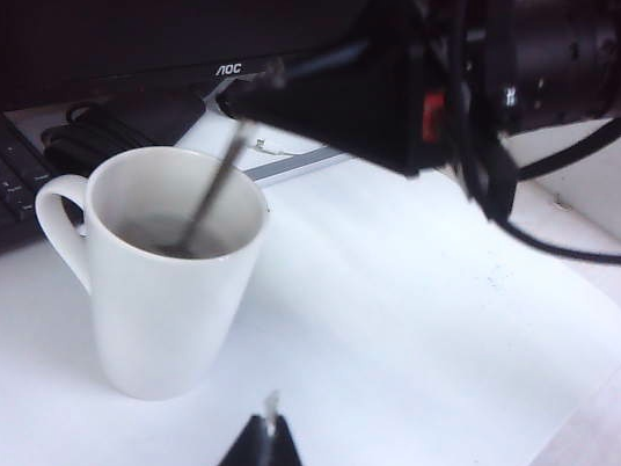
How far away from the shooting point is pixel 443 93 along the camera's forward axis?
0.196 metres

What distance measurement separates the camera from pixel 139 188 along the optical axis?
0.894 ft

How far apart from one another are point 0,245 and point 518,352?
373 mm

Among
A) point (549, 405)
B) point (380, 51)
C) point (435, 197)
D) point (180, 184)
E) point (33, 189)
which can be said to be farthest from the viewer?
point (435, 197)

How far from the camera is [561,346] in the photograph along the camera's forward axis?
43.2 centimetres

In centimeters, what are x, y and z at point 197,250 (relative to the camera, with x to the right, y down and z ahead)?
(-6.4, 1.0, 29.9)

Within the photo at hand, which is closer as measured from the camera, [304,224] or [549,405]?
[549,405]

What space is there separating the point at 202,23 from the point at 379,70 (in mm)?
217

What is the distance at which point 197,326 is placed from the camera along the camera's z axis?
26.0 centimetres

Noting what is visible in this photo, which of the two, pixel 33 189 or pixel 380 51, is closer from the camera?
pixel 380 51

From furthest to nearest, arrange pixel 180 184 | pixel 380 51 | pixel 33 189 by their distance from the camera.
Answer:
1. pixel 33 189
2. pixel 180 184
3. pixel 380 51

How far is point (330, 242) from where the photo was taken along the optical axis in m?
0.444

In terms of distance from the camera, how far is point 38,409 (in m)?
0.283

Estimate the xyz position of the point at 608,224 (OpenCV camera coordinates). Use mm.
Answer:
(396, -12, 693)

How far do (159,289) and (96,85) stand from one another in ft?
0.614

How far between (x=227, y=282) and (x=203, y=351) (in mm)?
61

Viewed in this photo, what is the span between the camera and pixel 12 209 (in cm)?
34.0

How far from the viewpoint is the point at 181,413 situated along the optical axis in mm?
303

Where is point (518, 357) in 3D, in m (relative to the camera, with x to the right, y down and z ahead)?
(0.161, 0.097, 0.408)

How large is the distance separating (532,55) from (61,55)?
10.57 inches

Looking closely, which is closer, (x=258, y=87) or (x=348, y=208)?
(x=258, y=87)

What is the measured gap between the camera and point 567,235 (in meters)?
0.664

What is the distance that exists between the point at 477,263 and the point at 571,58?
0.298 meters
